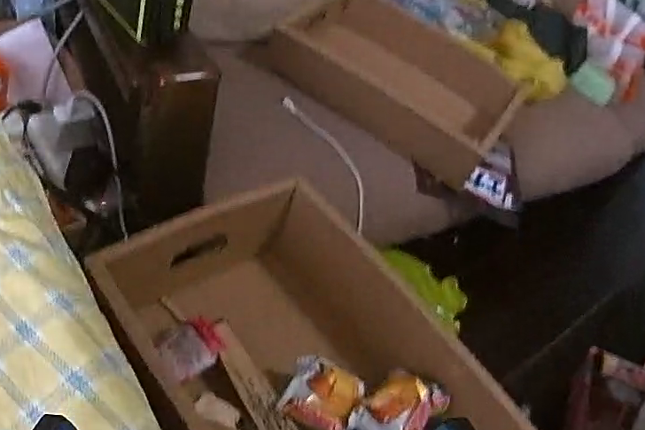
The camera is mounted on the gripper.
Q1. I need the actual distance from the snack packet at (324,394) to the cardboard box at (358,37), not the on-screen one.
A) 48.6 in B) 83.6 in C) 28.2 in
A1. C

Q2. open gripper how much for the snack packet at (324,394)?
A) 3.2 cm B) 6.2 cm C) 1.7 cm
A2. B

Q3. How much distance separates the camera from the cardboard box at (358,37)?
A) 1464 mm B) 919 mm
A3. B

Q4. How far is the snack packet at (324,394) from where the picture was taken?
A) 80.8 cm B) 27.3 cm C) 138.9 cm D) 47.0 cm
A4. D

